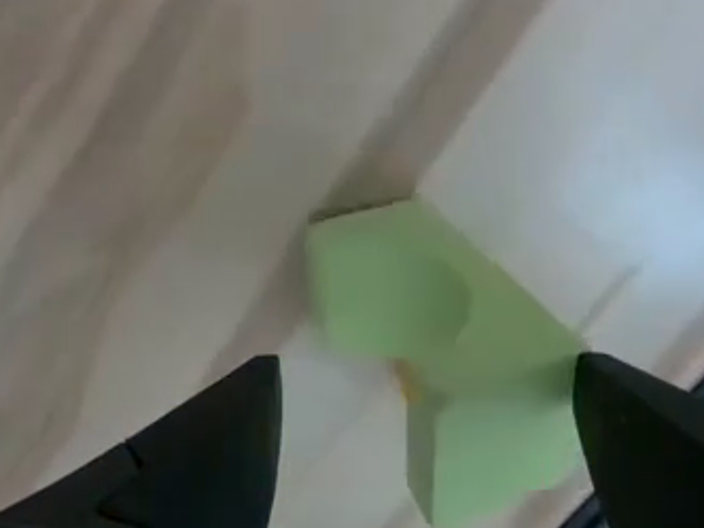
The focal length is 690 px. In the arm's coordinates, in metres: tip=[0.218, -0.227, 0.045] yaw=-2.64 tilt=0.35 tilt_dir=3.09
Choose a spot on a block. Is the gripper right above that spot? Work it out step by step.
Block: pixel (497, 333)
Going straight down, the gripper lands at: (428, 387)
Offset right in the picture ≈ 0.014 m
Offset up in the picture ≈ 0.003 m
Picture right, in the arm's axes = (cos(yaw), sin(yaw)) = (cos(-2.64), sin(-2.64)) = (-0.877, -0.481)
Picture up, in the arm's axes = (-sin(yaw), cos(yaw)) = (0.481, -0.877)
Move = offset right * picture right + offset up * picture up = 0.014 * (-0.877, -0.481) + 0.003 * (0.481, -0.877) = (-0.011, -0.009) m
New position = tip + move = (0.218, -0.227) + (-0.011, -0.009) = (0.207, -0.236) m
Length of the move = sqrt((-0.011)^2 + (-0.009)^2) = 0.014 m
Lined up (within 0.02 m)? 0.014 < 0.02, so yes
